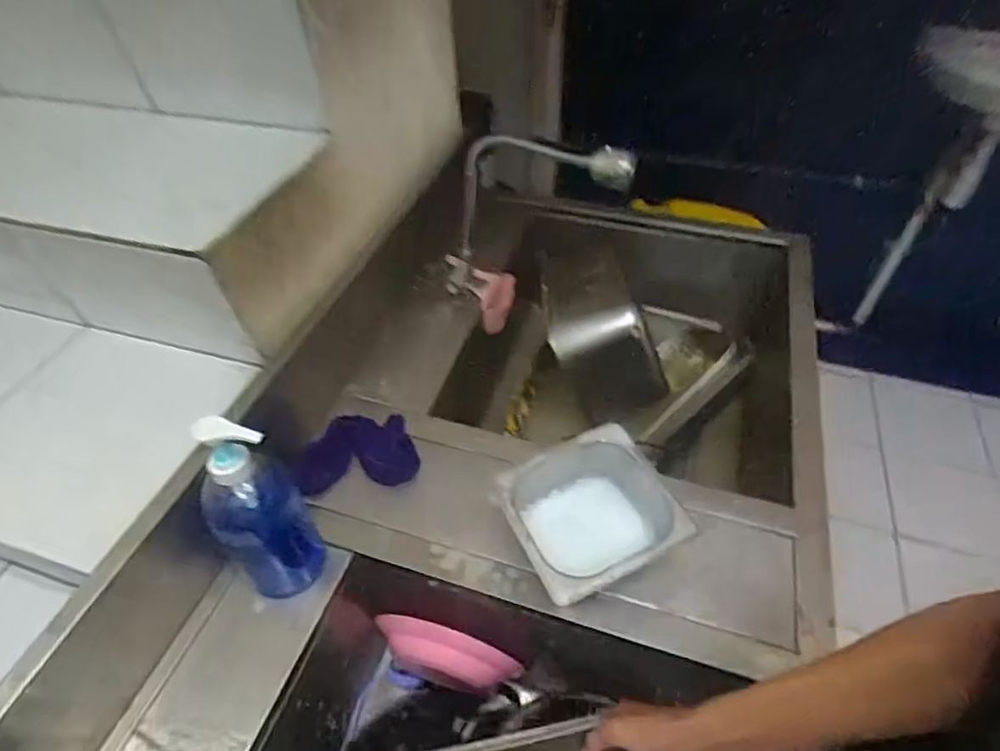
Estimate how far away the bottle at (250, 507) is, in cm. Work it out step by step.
Opposite edges: (199, 419), (302, 592)
Physical size ~ 20.7 cm
Apparent size = sqrt((302 - 199)**2 + (592 - 419)**2) = 201 px
Focal length ~ 580 px
Distance = focal length * physical size / apparent size = 580 * 20.7 / 201 = 59.7 cm
